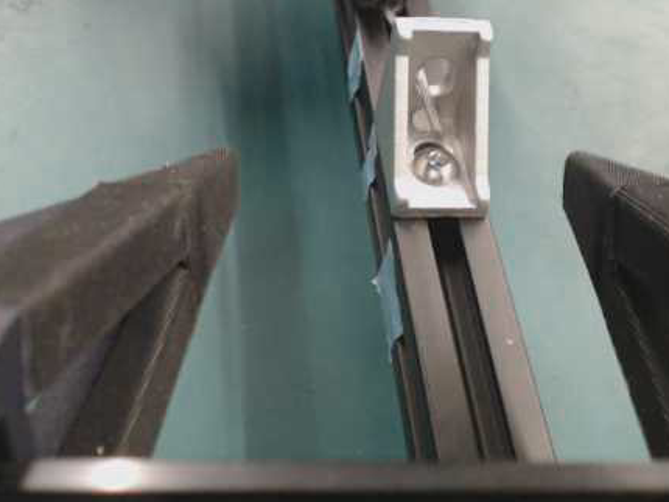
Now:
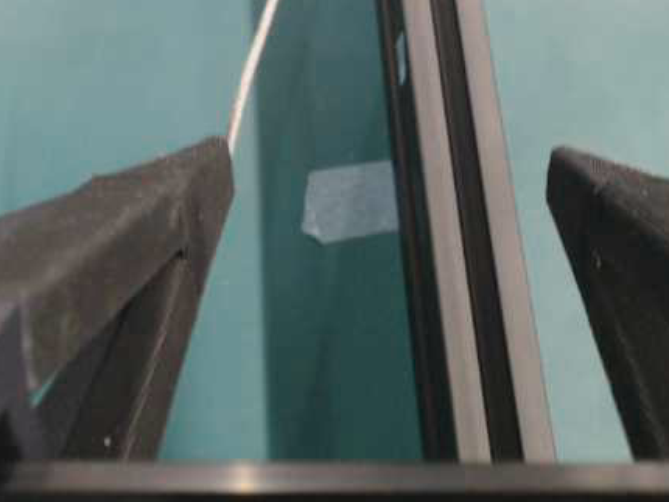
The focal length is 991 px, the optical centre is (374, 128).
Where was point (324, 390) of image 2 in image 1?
out of view
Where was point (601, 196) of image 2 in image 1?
on the gripper
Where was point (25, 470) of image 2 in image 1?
on the gripper
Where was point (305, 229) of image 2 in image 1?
out of view
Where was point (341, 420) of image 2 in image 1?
out of view
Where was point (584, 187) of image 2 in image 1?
on the gripper
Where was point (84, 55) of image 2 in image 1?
out of view
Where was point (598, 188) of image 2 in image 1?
on the gripper
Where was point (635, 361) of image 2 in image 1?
on the gripper
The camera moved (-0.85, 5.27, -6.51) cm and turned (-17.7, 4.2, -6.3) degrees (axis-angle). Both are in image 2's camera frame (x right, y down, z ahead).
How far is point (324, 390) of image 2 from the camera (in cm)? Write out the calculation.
Match in image 1: out of view, so can't triangulate
Estimated depth ≈ 21.2 cm
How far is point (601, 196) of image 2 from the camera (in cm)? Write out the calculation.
Match in image 1: it moves with the camera, so can't triangulate
Estimated depth ≈ 14.2 cm
